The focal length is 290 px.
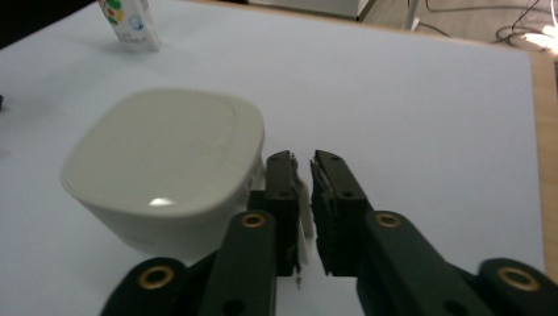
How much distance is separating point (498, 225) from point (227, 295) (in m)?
0.239

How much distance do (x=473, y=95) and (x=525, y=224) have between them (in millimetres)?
150

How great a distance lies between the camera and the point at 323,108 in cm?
30.7

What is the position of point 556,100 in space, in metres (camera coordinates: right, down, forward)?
(0.292, -0.060, 0.299)

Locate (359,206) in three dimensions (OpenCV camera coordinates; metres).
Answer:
(0.022, 0.013, 0.078)

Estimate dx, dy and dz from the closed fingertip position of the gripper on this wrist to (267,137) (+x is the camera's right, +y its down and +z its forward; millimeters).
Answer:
(-20, -27, 175)

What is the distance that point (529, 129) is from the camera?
0.883 ft

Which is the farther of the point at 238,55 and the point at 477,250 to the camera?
the point at 238,55

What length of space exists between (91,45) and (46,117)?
16.4 cm

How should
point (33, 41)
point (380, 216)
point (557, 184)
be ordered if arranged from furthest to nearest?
point (33, 41)
point (557, 184)
point (380, 216)

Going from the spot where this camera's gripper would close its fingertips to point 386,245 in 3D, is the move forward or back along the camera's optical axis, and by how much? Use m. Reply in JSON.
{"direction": "back", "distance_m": 0.050}

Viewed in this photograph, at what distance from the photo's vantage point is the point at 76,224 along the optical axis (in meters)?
0.240

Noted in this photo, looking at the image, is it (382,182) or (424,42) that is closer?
(382,182)

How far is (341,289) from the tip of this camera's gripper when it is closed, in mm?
122

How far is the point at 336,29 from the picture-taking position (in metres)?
0.412

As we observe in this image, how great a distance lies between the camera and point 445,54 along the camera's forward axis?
1.160ft

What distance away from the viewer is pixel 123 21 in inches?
14.89

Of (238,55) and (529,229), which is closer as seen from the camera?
(529,229)

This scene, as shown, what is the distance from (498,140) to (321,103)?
17.0cm

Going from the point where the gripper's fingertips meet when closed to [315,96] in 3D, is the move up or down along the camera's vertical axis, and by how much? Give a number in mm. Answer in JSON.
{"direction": "up", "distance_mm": 75}

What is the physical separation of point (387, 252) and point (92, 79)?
1.429ft

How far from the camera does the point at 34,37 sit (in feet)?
1.510

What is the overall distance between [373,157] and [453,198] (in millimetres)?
71

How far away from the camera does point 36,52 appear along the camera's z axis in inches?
17.08

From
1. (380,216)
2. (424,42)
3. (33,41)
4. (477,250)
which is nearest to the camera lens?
(380,216)

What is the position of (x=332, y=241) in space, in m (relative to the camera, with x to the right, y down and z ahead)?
(0.015, 0.023, 0.080)

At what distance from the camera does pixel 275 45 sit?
39.7 centimetres
